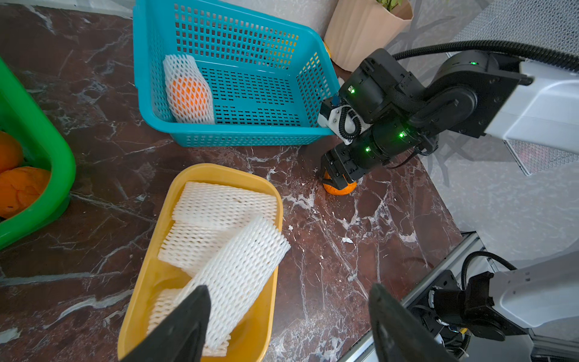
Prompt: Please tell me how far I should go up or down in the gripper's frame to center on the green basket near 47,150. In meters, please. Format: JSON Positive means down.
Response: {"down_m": -0.020}

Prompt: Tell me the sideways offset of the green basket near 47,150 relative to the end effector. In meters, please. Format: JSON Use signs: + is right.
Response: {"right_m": -0.248}

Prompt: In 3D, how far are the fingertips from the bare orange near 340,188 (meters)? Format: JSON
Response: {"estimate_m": 0.288}

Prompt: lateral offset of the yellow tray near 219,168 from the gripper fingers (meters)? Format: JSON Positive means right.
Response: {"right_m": -0.103}

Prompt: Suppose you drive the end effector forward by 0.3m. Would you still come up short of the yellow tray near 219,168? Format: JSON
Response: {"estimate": false}

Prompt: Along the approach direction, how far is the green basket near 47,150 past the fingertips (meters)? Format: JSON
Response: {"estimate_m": 0.137}

